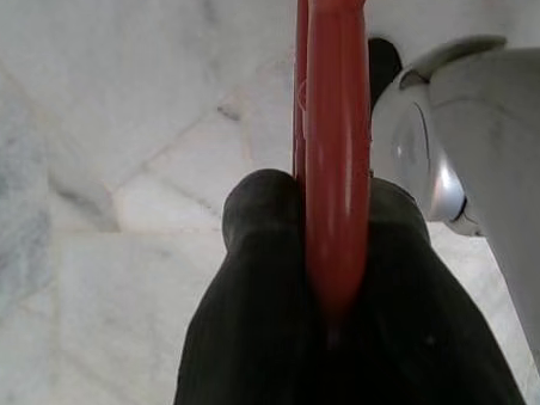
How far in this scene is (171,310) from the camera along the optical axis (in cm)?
70.2

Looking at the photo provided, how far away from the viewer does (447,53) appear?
263 millimetres

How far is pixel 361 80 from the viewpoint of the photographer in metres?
0.060

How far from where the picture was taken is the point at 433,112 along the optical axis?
0.244 m

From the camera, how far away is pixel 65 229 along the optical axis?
68.7 centimetres

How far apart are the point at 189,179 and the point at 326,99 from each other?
59.5cm

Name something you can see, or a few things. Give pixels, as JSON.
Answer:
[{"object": "red plastic hanger", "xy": [336, 72]}]

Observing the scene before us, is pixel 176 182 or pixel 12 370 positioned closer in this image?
pixel 176 182

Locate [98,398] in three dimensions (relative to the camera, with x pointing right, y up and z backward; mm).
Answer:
(-260, -298, -761)

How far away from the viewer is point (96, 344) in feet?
2.407

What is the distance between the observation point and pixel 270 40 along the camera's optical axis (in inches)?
22.83

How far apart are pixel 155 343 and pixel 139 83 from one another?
0.371m

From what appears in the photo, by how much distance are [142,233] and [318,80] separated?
0.642 metres

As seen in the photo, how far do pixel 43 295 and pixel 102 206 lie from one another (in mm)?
173

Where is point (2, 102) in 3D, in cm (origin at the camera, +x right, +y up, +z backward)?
(-35.4, 13.4, -64.6)

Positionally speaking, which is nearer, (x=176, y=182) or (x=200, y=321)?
(x=200, y=321)

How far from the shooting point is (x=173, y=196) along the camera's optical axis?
65.3 cm
